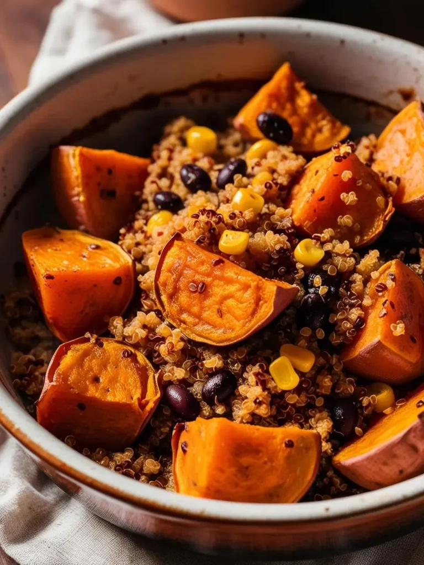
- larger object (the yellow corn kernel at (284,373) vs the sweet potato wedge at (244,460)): The sweet potato wedge
